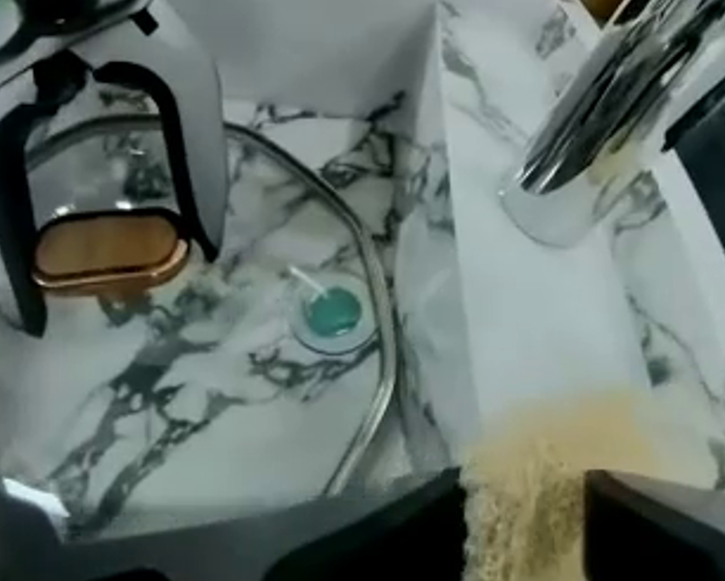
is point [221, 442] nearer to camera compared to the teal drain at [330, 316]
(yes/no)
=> Yes
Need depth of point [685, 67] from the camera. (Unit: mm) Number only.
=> 62
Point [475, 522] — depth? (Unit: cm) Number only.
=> 9
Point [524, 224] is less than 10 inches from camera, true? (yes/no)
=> Yes
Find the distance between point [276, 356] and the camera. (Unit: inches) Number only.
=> 9
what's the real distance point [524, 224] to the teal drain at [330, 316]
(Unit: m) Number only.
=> 0.15
